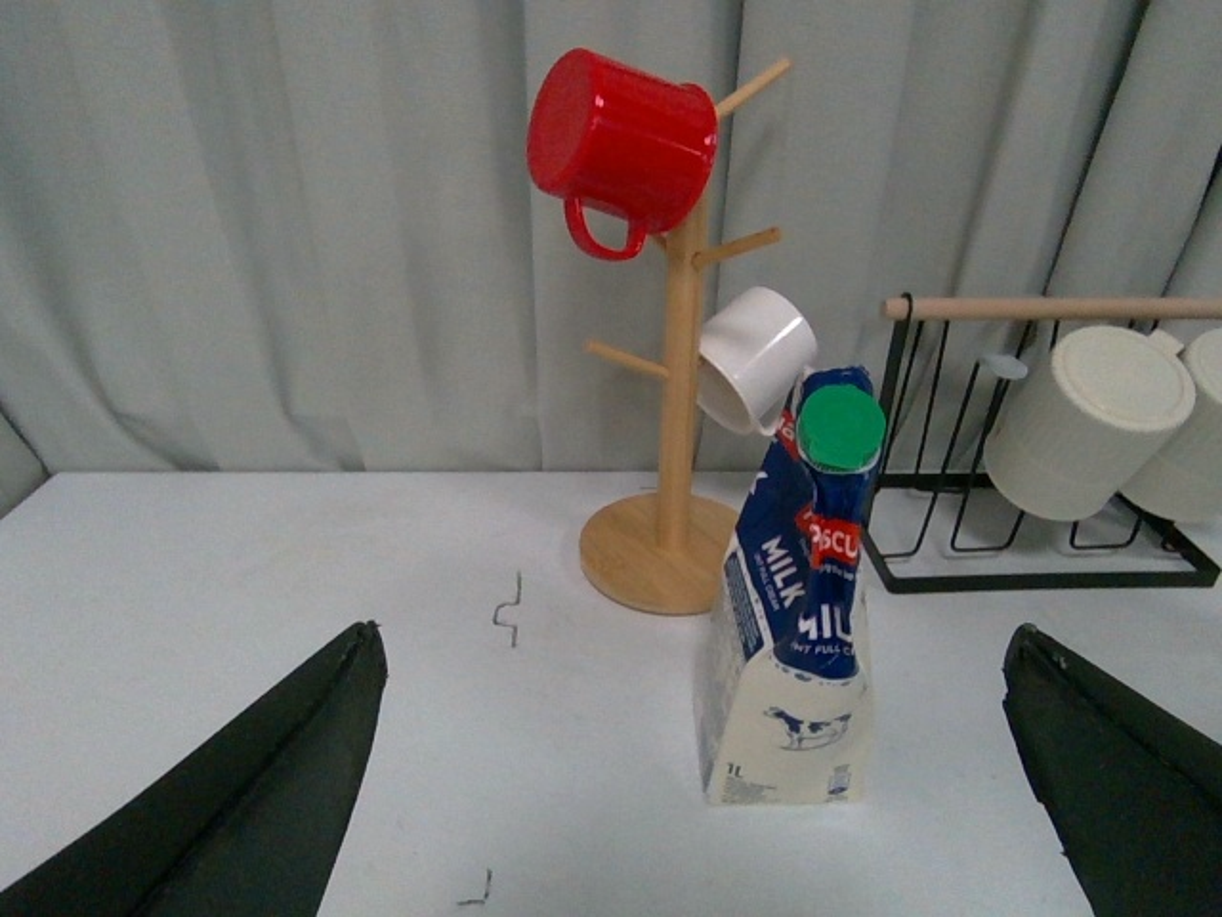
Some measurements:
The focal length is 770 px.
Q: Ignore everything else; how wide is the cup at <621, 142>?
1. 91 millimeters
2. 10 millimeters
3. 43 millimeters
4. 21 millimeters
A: 1
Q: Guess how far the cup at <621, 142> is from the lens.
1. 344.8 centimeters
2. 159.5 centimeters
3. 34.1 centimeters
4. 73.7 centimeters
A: 3
